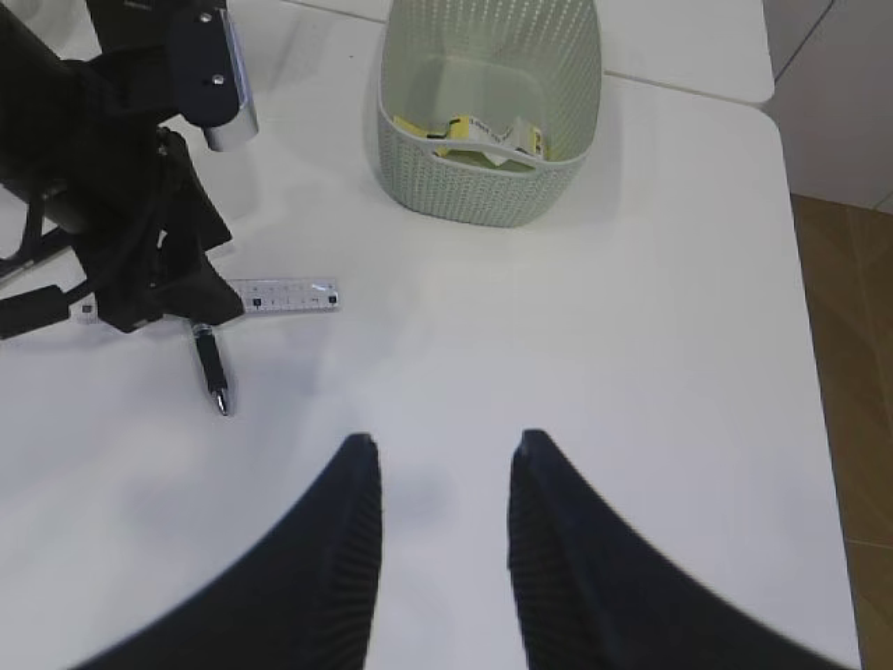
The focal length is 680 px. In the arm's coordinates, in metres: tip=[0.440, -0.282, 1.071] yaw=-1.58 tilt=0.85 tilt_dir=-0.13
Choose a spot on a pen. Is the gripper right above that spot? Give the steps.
Pen: at (203, 334)
Going straight down, the gripper lands at: (362, 564)
Gap right in the picture: about -0.103 m
Gap up in the picture: about 0.137 m
Picture right, in the arm's axes = (cos(yaw), sin(yaw)) = (cos(-1.58), sin(-1.58)) = (-0.009, -1.000)
Picture up, in the arm's axes = (-sin(yaw), cos(yaw)) = (1.000, -0.009)
Move = gap right * picture right + gap up * picture up = -0.103 * (-0.009, -1.000) + 0.137 * (1.000, -0.009) = (0.138, 0.102) m
Target = tip + move = (0.440, -0.282) + (0.138, 0.102) = (0.578, -0.180) m
Length of the move = sqrt(0.138^2 + 0.102^2) = 0.172 m
Lined up (within 0.02 m)? 0.172 >= 0.02, so no
